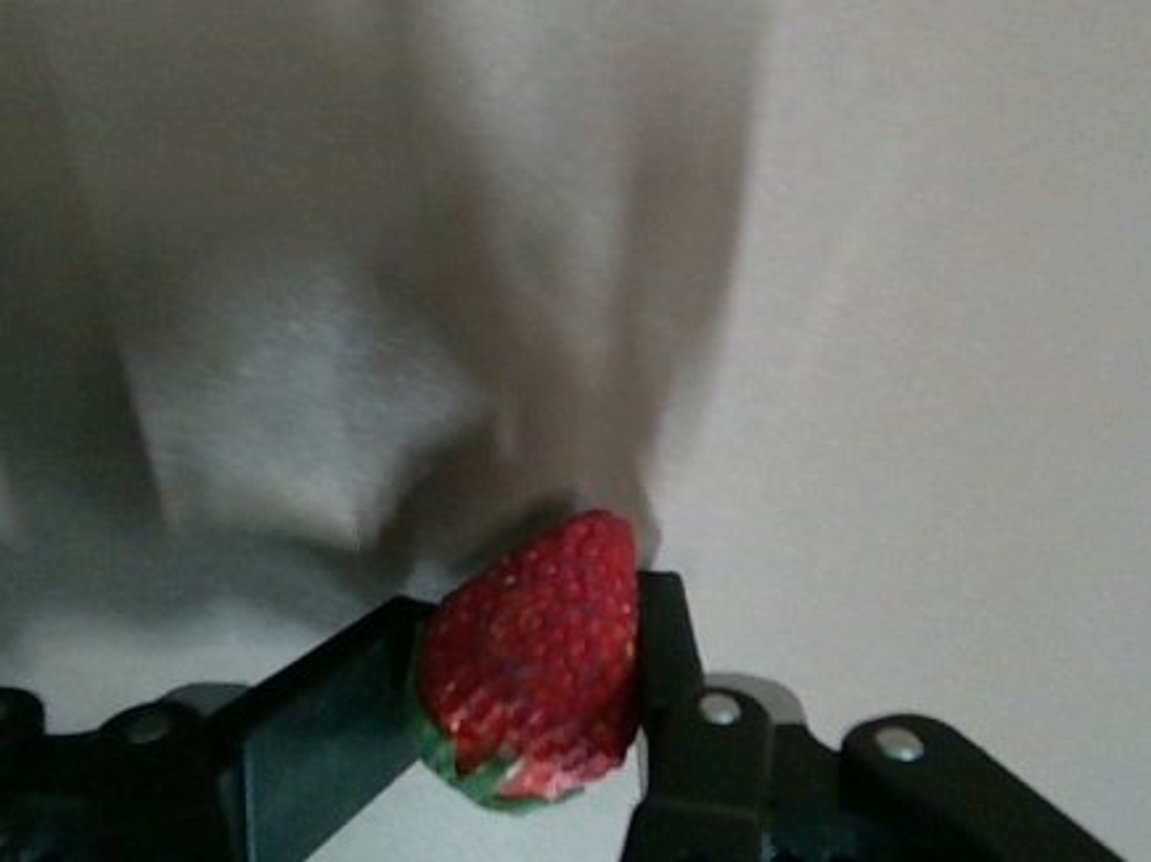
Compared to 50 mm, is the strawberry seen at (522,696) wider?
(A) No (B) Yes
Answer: A
